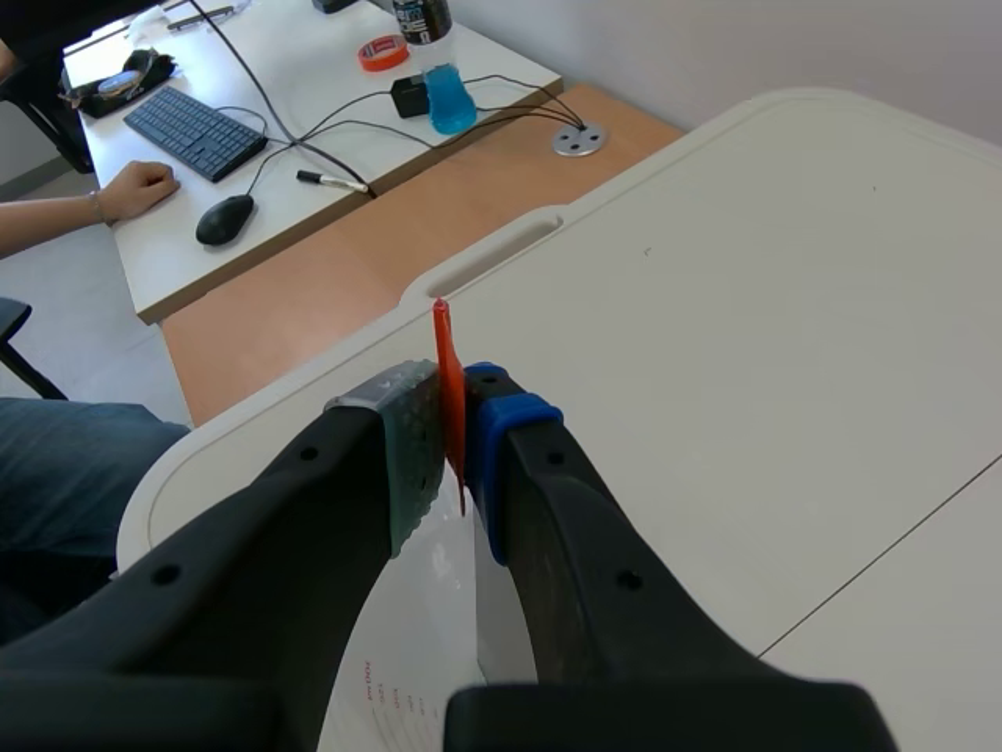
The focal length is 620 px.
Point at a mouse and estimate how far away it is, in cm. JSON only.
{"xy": [224, 220], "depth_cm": 84.8}
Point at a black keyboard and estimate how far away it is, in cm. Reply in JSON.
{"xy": [196, 133], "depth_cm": 104.5}
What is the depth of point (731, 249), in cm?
36.2
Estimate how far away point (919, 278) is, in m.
0.321
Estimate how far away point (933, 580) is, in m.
0.236
